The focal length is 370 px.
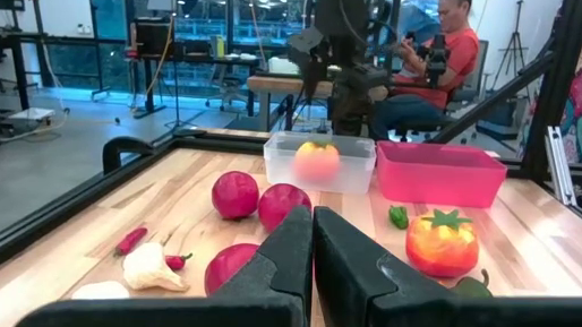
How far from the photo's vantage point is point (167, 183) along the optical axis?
0.60 meters

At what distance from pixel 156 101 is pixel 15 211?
248.1 cm

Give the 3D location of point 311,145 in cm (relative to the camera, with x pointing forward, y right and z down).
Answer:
(59.7, 3.3, -2.9)

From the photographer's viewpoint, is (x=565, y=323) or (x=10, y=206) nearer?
(x=565, y=323)

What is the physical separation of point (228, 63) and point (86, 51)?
6.292 feet

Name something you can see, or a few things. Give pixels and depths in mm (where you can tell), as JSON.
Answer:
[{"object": "clear bin", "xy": [285, 163]}, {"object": "red bin", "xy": [442, 174], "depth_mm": 572}]

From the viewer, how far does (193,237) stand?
0.46m

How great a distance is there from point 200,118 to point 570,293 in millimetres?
3788

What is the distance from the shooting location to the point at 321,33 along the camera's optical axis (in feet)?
1.63

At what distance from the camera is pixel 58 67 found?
14.165ft

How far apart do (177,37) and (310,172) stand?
380.3 cm

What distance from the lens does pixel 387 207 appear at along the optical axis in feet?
1.86

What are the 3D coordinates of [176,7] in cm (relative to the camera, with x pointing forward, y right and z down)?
(368.1, -117.6, -159.5)

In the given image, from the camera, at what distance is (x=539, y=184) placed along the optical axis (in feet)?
2.29

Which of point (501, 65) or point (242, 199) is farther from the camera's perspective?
point (501, 65)

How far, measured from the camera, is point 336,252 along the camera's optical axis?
78 mm

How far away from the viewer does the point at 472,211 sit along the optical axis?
57.2 cm

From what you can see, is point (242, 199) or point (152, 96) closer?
point (242, 199)
